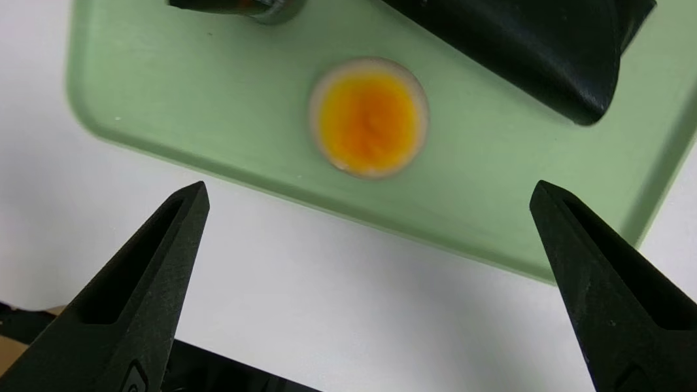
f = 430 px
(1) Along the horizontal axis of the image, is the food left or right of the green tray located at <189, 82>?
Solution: right
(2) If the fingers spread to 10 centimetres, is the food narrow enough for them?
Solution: yes
